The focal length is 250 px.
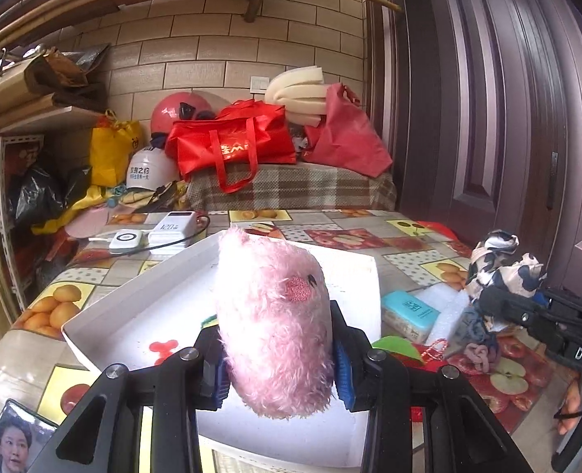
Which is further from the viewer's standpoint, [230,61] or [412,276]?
[230,61]

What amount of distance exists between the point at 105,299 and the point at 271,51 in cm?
119.3

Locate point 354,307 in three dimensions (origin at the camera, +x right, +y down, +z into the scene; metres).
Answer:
(0.079, 0.086, 0.298)

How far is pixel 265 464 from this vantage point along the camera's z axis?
9.1cm

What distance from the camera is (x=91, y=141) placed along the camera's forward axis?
0.621 meters

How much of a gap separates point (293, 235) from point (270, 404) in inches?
18.52

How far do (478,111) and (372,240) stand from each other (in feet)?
2.326

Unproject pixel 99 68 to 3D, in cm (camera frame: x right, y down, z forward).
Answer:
(-87.6, -80.6, 71.9)

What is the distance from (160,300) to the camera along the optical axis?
0.270 metres

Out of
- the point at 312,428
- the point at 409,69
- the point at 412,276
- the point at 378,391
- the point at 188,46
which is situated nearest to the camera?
the point at 378,391

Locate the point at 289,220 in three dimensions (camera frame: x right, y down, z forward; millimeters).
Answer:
(-3, -40, 640)

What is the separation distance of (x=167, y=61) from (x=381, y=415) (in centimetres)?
127.5

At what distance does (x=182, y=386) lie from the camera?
2.29 inches

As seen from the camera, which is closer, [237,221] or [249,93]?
[237,221]

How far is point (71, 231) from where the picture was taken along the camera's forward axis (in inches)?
25.81

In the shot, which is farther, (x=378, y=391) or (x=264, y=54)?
(x=264, y=54)

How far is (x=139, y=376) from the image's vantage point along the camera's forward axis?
0.063 m

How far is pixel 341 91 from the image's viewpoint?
2.511 feet

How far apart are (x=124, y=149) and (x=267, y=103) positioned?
0.548 metres

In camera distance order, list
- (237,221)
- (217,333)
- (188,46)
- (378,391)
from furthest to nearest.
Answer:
(188,46) → (237,221) → (217,333) → (378,391)

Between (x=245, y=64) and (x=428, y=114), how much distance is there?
2.663ft

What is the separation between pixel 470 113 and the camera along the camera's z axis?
0.694m

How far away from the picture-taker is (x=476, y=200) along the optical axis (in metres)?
0.733
